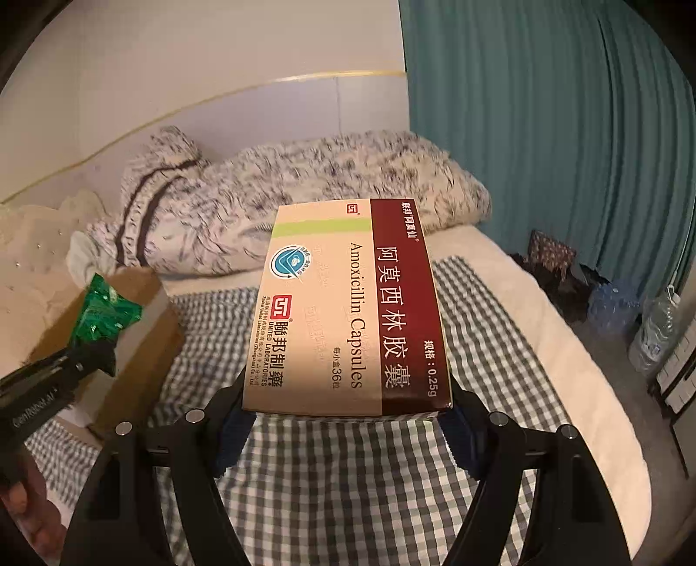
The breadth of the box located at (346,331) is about 0.071 meters.
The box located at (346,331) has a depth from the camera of 0.095 meters.
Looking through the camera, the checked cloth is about 0.221 meters away.
